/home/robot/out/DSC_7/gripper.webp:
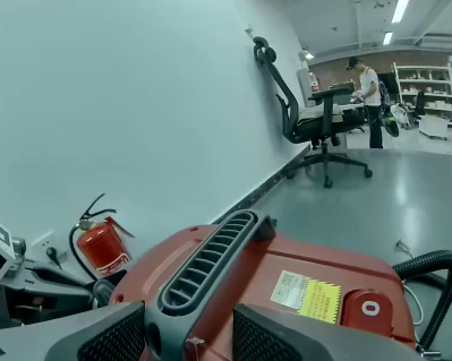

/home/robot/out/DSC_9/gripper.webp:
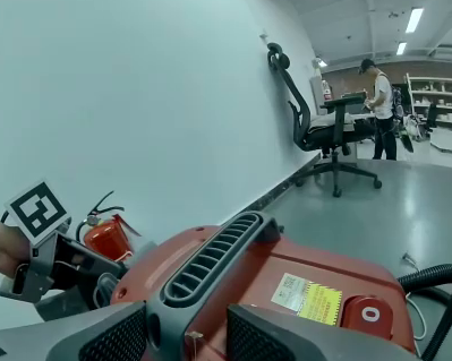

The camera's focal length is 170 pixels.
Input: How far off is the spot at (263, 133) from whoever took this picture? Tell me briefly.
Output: The depth of the spot at (263, 133) is 1.241 m.
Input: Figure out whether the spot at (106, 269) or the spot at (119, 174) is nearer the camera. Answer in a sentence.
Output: Weighing the spot at (119, 174) against the spot at (106, 269) for camera distance, the nearer is the spot at (106, 269).
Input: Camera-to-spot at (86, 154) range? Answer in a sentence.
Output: The distance between the camera and the spot at (86, 154) comes out to 0.469 m.
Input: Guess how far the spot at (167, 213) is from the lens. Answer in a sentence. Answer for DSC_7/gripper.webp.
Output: Relative to the camera, the spot at (167, 213) sits at a depth of 0.710 m.
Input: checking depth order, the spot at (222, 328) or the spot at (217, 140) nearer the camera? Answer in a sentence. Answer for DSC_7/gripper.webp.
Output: From the camera's viewpoint, the closer of the spot at (222, 328) and the spot at (217, 140) is the spot at (222, 328).
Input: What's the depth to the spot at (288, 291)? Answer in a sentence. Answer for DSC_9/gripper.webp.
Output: The distance between the camera and the spot at (288, 291) comes out to 0.120 m.
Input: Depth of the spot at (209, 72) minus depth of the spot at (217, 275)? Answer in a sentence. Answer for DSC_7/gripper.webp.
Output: Compared with the spot at (217, 275), the spot at (209, 72) is farther from the lens by 0.852 m.
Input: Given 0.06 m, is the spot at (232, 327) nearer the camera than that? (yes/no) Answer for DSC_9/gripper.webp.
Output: No
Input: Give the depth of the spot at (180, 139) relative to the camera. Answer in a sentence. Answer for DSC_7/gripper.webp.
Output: In camera coordinates, the spot at (180, 139) has a depth of 0.780 m.
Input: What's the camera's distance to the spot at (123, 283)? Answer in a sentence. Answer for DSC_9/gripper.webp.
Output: Seen from the camera, the spot at (123, 283) lies at a depth of 0.116 m.
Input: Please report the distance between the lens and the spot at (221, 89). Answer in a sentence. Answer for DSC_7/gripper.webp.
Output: In camera coordinates, the spot at (221, 89) has a depth of 1.009 m.
